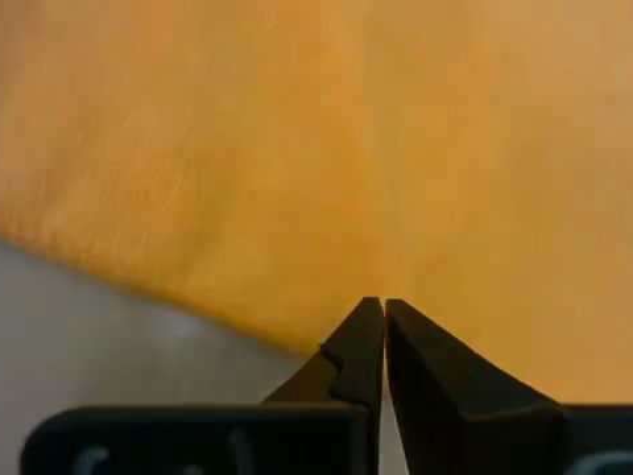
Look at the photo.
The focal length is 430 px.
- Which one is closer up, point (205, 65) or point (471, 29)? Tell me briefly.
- Checking point (205, 65) against point (471, 29), the one with less depth is point (205, 65).
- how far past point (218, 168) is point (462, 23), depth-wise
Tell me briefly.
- The extra depth of point (462, 23) over point (218, 168) is 49 millimeters.
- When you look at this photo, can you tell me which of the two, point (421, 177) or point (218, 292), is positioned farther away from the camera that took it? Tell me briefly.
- Of point (421, 177) and point (218, 292), the one sitting further away is point (421, 177).
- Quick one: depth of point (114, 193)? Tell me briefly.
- From the lens, point (114, 193) is about 104 millimeters away.
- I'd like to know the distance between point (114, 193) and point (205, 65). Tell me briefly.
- As the crow flies, point (114, 193) to point (205, 65) is 42 millimeters.
